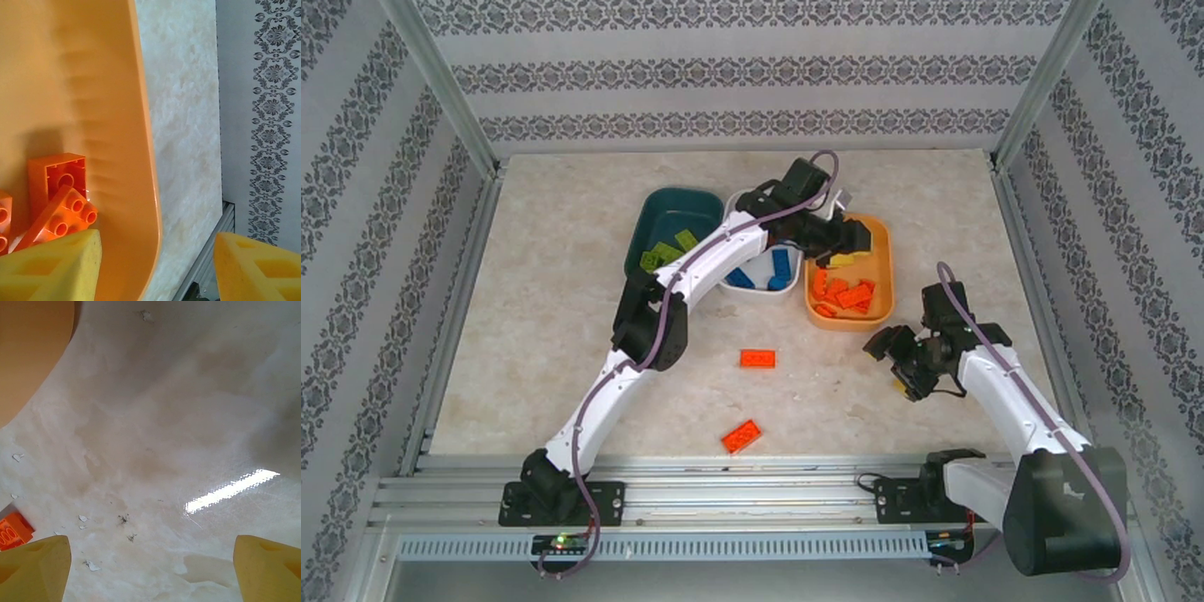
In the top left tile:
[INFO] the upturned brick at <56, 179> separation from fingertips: 9.0 centimetres
